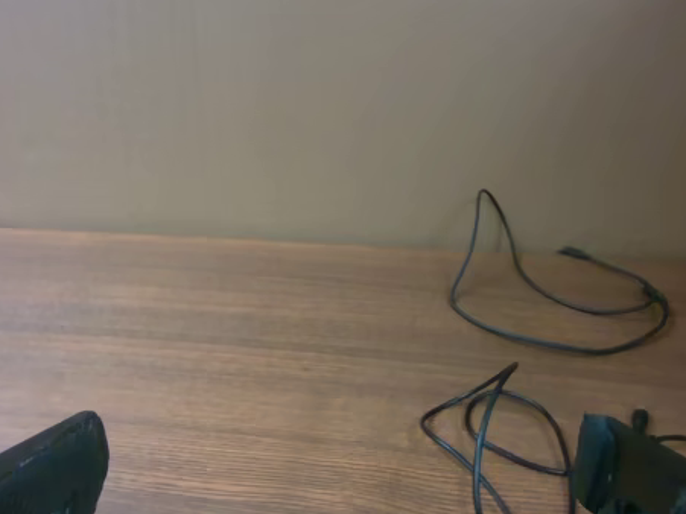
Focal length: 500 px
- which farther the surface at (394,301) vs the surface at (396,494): The surface at (394,301).
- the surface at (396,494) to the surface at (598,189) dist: 0.46 metres.
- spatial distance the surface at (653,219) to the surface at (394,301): 0.35 metres.
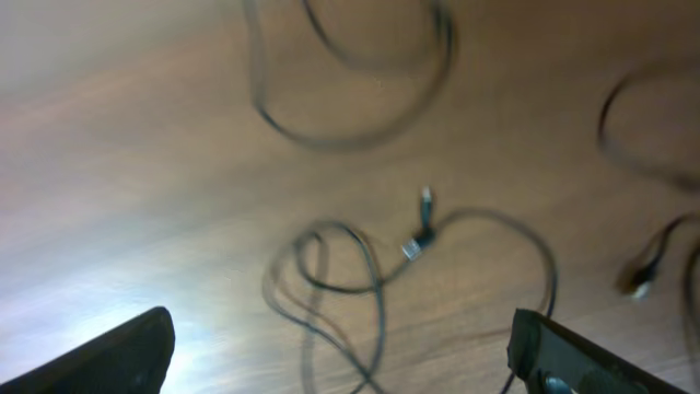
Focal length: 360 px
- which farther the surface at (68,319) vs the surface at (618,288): The surface at (68,319).
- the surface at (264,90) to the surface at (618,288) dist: 0.39 metres.
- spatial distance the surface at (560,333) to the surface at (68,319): 0.43 metres.
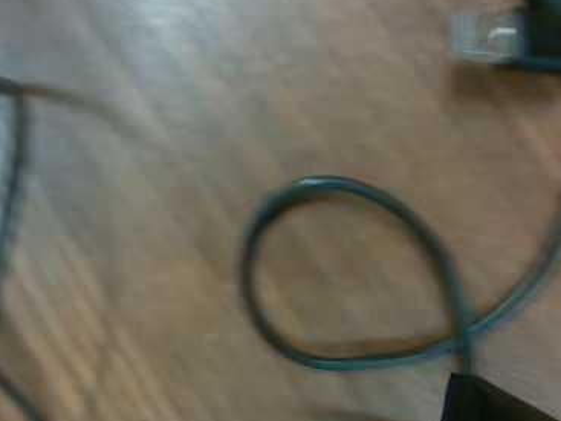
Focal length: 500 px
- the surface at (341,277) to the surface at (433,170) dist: 0.04 metres.
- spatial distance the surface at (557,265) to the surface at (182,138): 0.11 metres.
